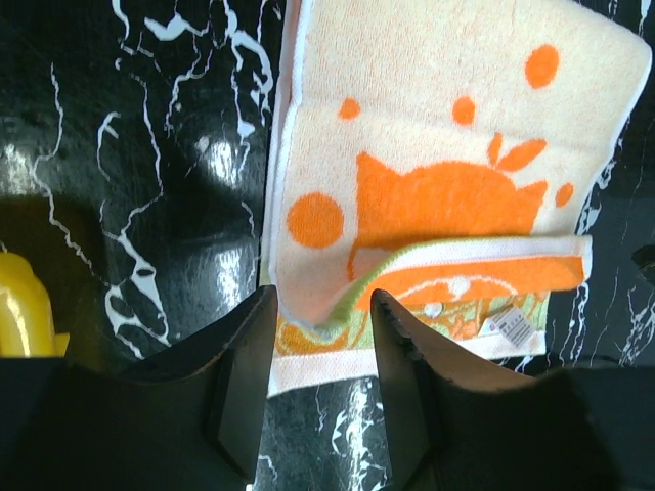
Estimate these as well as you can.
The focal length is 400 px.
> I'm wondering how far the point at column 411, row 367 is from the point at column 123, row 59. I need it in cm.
It's about 16.3 centimetres.
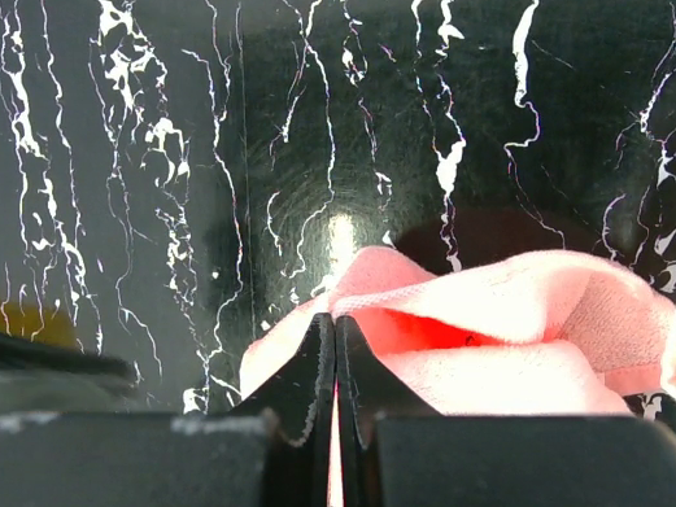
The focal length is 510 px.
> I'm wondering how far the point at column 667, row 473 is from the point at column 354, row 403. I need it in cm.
It's about 5.6 centimetres.
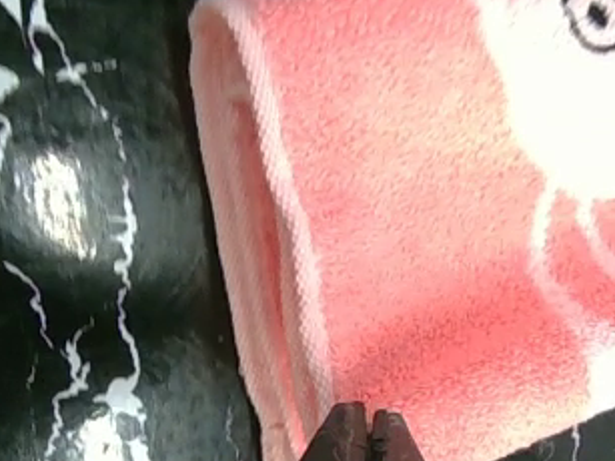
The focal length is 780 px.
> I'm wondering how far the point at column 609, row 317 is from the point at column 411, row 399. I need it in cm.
It's about 6.0 centimetres.
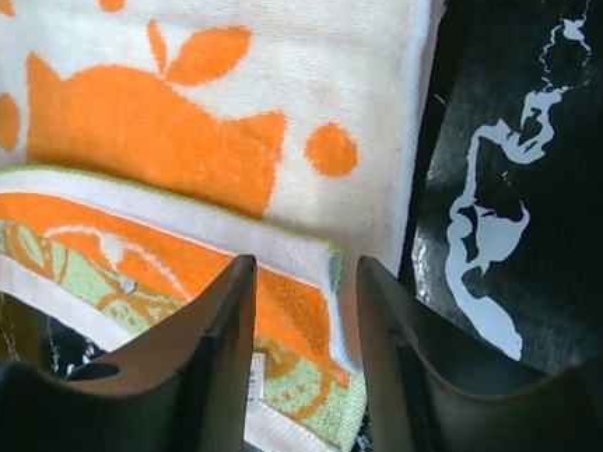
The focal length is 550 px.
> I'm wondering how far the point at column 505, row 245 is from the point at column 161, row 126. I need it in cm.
It's about 13.6 centimetres.
